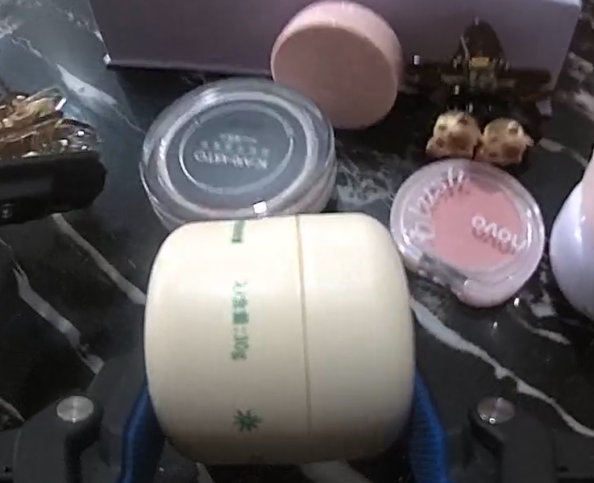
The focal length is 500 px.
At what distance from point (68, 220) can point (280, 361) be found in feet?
0.460

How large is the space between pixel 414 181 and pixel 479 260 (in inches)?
1.48

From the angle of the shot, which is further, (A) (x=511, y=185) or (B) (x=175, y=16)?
(B) (x=175, y=16)

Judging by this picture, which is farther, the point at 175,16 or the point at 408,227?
the point at 175,16

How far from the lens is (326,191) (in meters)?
0.158

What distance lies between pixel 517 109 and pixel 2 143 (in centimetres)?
18.7

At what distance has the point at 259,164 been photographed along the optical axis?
15.6 cm

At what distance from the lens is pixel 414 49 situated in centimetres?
18.9

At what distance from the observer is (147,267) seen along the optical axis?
0.572 ft

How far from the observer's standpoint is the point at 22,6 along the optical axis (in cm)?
28.8

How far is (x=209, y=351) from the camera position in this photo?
0.084 metres

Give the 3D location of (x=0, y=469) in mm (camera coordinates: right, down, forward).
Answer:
(-49, 40, 66)

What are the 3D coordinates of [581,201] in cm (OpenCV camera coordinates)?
(8.4, -1.0, 12.9)

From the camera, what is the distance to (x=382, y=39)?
0.165 metres

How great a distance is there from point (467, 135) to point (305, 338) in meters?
0.120

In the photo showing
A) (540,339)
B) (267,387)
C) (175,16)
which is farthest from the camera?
(175,16)

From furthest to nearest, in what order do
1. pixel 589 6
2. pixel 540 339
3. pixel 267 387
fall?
pixel 589 6 > pixel 540 339 > pixel 267 387

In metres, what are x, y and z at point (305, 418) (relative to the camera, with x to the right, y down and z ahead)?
(0.002, 0.032, 0.085)

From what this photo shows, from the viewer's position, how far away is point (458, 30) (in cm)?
17.6

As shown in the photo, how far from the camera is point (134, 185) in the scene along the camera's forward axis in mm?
194

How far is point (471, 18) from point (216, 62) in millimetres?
119

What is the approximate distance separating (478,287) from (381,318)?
8.0 cm
